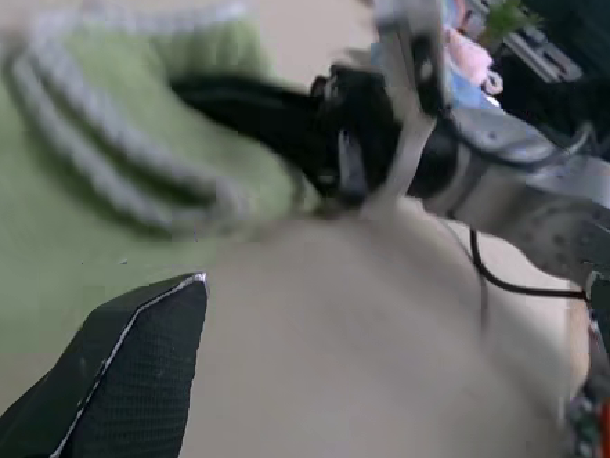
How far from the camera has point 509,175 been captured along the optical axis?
0.271 m

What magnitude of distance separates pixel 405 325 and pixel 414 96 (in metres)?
0.106

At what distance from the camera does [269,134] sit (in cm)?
25.7

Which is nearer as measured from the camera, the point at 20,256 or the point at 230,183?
the point at 20,256

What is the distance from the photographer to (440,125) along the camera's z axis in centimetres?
27.1

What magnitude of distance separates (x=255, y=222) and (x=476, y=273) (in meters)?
0.179

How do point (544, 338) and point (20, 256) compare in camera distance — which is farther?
point (544, 338)

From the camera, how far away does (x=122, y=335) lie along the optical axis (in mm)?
72

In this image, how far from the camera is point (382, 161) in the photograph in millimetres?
256

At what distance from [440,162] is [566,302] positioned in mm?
222

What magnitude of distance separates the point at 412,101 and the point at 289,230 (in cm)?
7.8

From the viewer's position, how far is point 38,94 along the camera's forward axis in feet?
0.625

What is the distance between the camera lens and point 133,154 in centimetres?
19.2

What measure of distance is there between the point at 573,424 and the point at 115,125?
27.4 cm

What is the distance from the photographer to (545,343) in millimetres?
343

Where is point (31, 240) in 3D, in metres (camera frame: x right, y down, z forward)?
(-0.077, 0.003, 0.160)

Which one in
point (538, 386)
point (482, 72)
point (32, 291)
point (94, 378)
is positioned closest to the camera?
point (94, 378)

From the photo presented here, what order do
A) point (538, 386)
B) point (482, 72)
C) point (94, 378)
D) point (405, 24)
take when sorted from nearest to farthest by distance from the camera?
point (94, 378) < point (405, 24) < point (538, 386) < point (482, 72)

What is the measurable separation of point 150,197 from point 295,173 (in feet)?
0.282

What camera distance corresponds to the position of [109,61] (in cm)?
22.3

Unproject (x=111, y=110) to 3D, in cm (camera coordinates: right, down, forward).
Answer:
(-6.8, -4.2, 19.8)

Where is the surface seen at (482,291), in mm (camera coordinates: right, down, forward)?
(112, 40, 336)

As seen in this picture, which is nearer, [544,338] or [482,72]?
[544,338]
